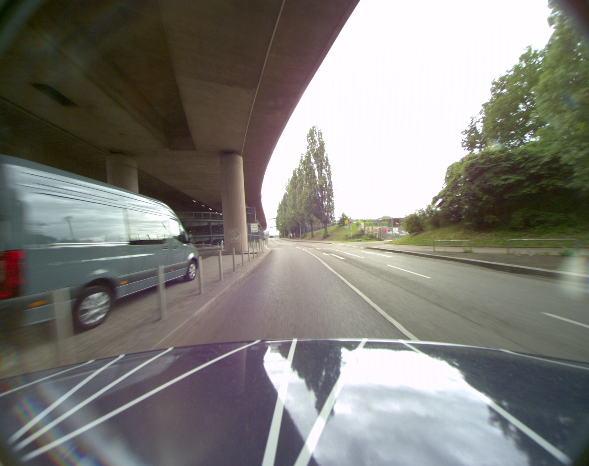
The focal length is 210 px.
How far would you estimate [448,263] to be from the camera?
10339 mm

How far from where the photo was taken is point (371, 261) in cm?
1203

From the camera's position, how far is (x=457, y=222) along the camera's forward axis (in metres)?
18.3

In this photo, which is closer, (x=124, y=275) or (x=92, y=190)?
(x=92, y=190)

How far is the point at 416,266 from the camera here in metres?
9.84

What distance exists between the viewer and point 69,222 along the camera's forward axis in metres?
3.24

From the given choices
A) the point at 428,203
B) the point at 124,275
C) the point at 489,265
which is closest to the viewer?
the point at 124,275

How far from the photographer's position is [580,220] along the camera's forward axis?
11476 mm

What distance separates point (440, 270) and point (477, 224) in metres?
9.70

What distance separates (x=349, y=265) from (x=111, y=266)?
31.0ft

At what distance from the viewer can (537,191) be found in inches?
502

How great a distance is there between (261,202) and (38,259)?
57.4m

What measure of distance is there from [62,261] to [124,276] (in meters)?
1.18

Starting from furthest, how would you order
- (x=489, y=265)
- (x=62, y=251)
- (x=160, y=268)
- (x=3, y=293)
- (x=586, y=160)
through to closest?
(x=586, y=160) > (x=489, y=265) > (x=160, y=268) > (x=62, y=251) > (x=3, y=293)

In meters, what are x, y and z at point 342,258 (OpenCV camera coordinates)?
(3.26, 1.74, 13.88)

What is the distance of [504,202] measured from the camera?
14159 mm

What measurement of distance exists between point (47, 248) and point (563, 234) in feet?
66.1

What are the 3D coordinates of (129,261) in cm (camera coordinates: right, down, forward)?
(-342, 59, 429)

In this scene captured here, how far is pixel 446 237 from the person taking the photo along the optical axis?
54.4ft

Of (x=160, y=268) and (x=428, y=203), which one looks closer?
(x=160, y=268)

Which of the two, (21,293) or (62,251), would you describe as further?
(62,251)

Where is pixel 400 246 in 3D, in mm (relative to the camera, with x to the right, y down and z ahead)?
(10172, 1276, 19718)

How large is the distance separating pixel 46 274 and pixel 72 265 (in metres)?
0.36
